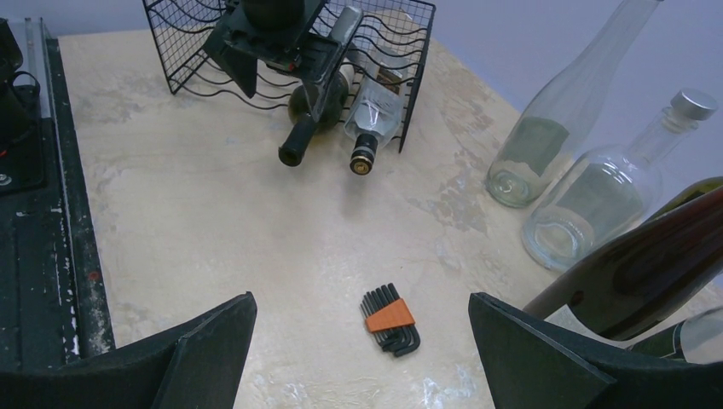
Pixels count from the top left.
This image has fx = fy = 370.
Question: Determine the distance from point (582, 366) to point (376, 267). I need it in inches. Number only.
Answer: 14.6

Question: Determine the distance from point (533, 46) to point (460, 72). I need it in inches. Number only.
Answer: 5.9

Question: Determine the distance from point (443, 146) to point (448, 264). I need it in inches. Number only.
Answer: 8.8

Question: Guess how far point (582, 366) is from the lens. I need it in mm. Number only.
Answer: 71

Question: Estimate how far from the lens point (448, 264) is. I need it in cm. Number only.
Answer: 46.0

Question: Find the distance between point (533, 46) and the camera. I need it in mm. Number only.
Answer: 664

